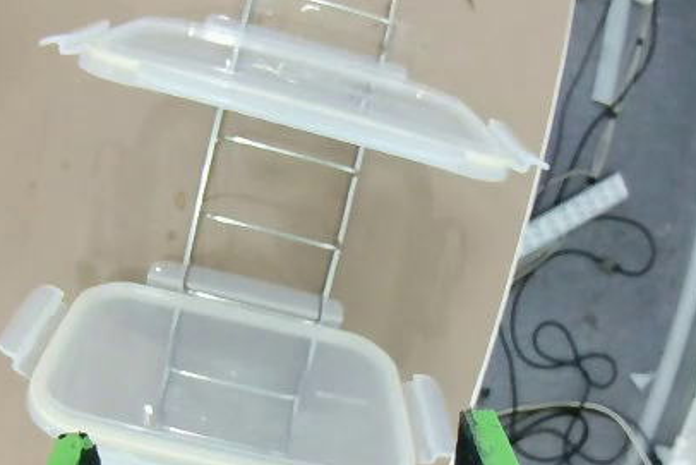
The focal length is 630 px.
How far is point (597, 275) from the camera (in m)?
1.360
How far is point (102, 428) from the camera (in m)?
0.251
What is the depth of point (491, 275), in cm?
40.4
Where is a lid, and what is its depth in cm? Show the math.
Position in the image: (187, 383)
Edge pixels: (38, 361), (411, 442)
Size in the image = sqrt((411 - 38)**2 + (442 - 361)**2) = 382 px
Real size ~ 18.5 cm
Depth = focal length * real size / size in the image = 630 * 18.5 / 382 = 30.5 cm
